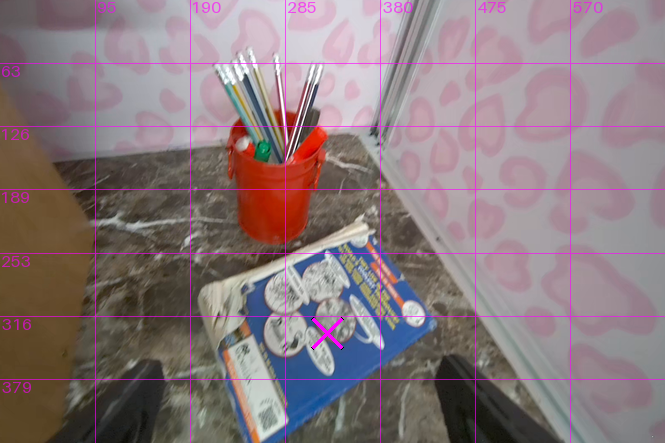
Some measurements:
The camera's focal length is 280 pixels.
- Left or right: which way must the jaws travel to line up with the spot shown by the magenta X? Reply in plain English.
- I'd say right.
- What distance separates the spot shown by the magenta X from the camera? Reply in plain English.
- About 25.7 centimeters.
